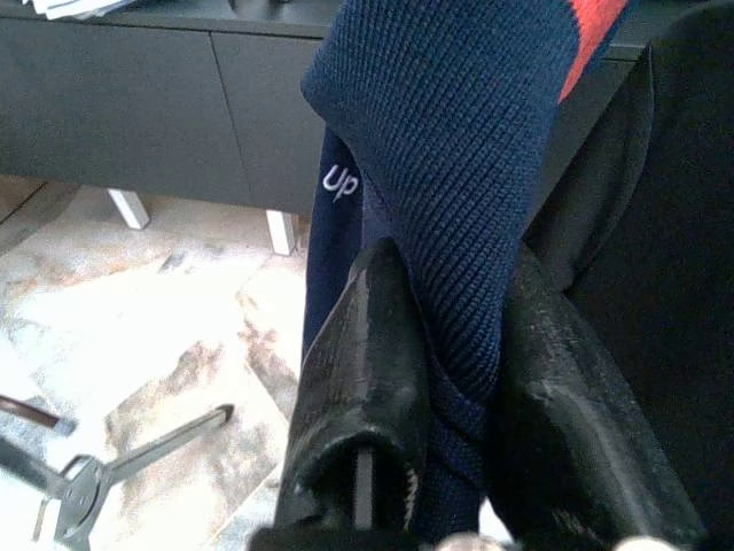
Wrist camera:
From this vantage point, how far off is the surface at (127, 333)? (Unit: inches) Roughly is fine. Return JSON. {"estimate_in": 38}
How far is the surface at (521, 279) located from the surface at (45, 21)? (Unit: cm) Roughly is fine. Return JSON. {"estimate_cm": 85}
